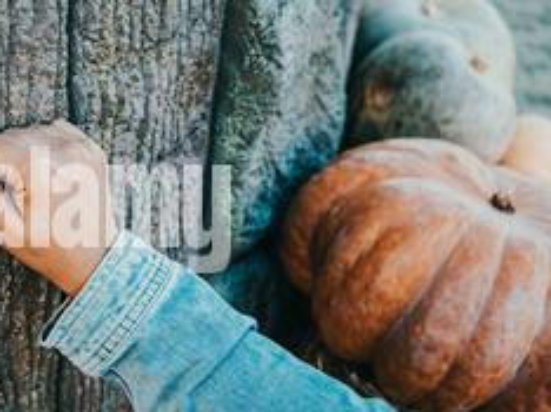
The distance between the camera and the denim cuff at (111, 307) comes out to 101 cm.
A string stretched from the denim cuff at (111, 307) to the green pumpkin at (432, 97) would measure 66 cm.
